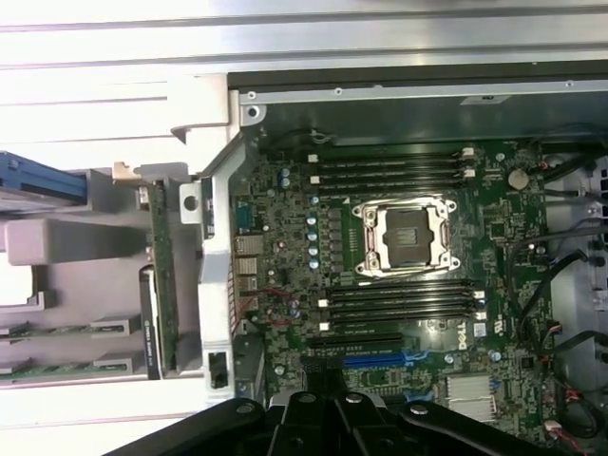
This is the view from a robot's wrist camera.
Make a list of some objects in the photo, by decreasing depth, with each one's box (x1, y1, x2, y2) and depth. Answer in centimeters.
1. black cable: [544, 189, 608, 206]; 37.9 cm
2. black cable: [542, 149, 608, 183]; 37.6 cm
3. black cable: [539, 330, 608, 355]; 36.9 cm
4. black cable: [558, 398, 605, 439]; 36.2 cm
5. green circuit board: [233, 142, 554, 441]; 36.2 cm
6. silver CPU socket: [352, 197, 461, 278]; 36.2 cm
7. blue plastic part: [404, 390, 433, 403]; 36.1 cm
8. blue plastic part: [343, 351, 430, 369]; 35.7 cm
9. black cable: [505, 225, 608, 314]; 35.5 cm
10. gray plastic block: [90, 314, 142, 338]; 34.9 cm
11. black cable: [518, 250, 588, 340]; 34.8 cm
12. gray plastic block: [93, 353, 142, 375]; 34.5 cm
13. black cable: [525, 123, 607, 147]; 34.4 cm
14. black cable: [264, 128, 331, 149]; 32.5 cm
15. blue plastic part: [0, 151, 87, 204]; 25.3 cm
16. gray plastic block: [5, 219, 145, 266]; 23.1 cm

